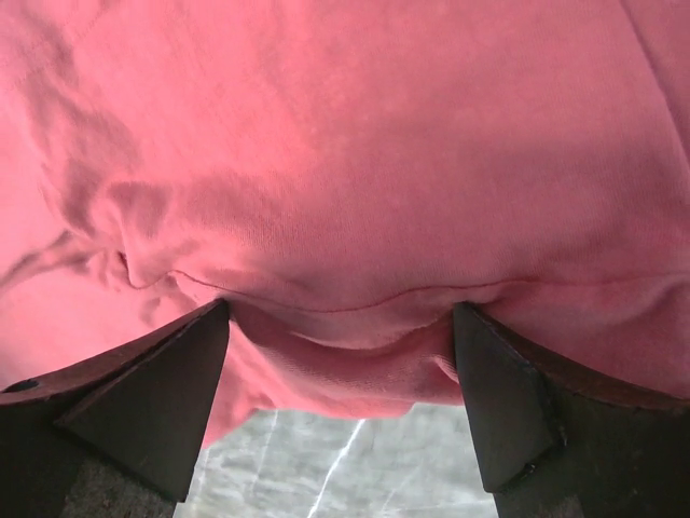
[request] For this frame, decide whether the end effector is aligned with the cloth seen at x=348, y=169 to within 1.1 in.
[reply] No
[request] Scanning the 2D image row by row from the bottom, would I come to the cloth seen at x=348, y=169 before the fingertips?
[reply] No
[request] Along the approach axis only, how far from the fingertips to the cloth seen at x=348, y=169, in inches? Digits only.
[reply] 1
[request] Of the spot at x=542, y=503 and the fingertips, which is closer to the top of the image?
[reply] The fingertips
